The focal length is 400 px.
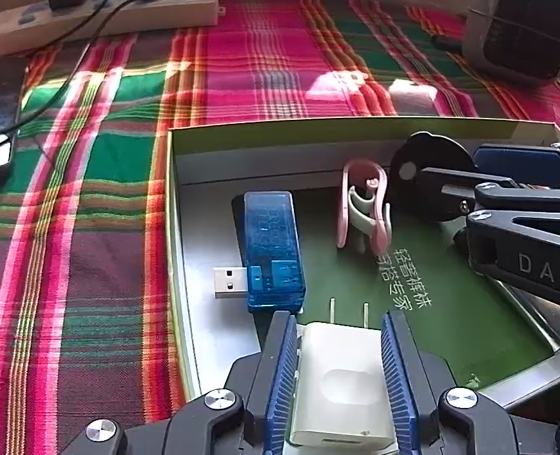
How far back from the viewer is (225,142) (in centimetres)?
18.0

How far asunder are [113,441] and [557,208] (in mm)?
131

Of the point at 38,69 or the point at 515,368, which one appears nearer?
the point at 515,368

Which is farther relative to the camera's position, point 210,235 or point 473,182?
point 210,235

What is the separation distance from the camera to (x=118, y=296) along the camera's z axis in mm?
154

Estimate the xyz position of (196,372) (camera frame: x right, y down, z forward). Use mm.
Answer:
(-30, 50, 132)

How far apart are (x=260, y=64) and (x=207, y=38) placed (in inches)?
2.50

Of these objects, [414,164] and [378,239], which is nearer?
[378,239]

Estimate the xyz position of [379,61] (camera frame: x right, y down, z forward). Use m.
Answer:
(0.083, -0.144, 0.314)

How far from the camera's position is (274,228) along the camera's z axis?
16.1 cm

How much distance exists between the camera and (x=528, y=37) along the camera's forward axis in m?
0.286

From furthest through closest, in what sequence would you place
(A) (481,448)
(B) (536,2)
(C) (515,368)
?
(B) (536,2) → (C) (515,368) → (A) (481,448)

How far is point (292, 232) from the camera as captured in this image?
16.1 cm

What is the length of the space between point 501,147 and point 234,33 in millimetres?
252

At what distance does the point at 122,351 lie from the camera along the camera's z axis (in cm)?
13.9

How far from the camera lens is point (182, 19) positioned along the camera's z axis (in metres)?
0.319

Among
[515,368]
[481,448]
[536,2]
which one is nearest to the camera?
[481,448]

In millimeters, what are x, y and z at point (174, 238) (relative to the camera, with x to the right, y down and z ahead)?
(-39, 4, 143)

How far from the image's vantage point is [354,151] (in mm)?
199

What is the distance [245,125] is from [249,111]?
7.1 centimetres

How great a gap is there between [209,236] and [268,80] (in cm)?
14.0

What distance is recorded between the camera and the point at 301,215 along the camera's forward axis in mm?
188

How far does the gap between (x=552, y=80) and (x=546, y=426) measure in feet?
1.267
